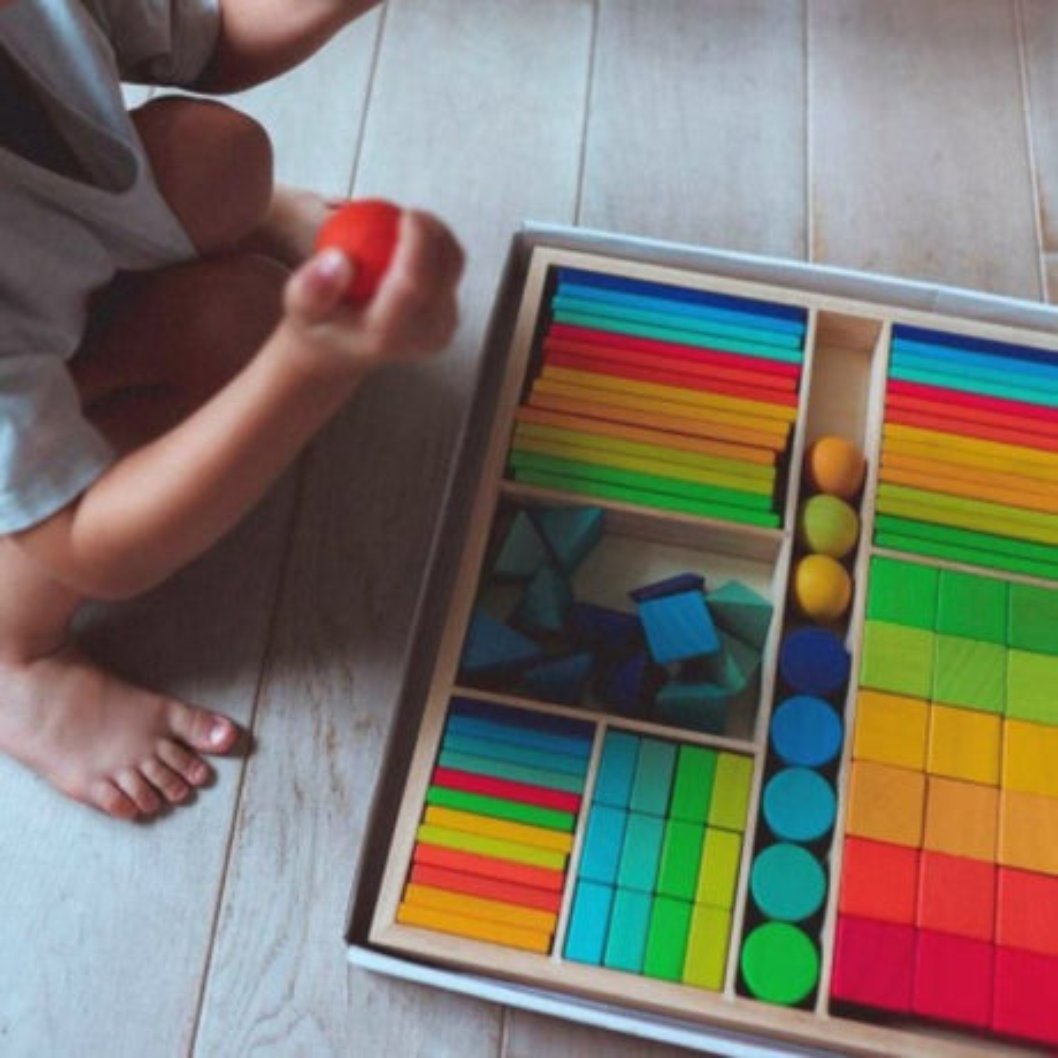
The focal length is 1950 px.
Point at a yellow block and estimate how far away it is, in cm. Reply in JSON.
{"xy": [474, 928], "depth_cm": 93.1}
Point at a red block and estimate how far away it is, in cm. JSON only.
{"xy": [953, 978], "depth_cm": 92.7}
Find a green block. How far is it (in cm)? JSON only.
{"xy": [707, 948], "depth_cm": 93.1}
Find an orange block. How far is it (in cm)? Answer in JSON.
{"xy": [960, 819], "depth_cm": 96.2}
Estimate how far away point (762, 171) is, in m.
1.21
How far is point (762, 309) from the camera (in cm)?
108.3
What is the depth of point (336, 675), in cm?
103.1
